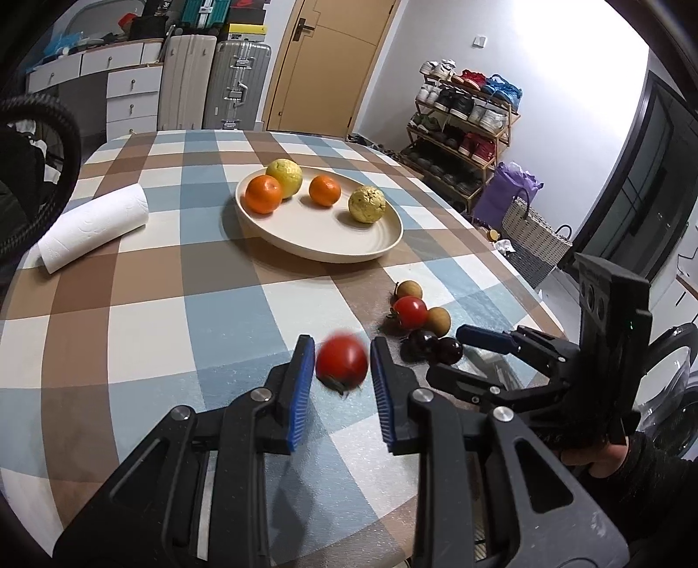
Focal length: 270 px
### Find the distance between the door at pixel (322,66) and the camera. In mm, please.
It's about 2134 mm away.

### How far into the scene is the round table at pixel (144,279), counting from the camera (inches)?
Maybe 9 in.

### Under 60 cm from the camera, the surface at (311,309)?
Yes

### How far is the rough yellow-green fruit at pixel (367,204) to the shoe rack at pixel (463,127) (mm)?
Close to 1966 mm.

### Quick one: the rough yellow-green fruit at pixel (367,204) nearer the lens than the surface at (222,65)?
Yes

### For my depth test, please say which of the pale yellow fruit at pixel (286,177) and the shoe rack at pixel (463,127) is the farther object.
The shoe rack is the farther one.

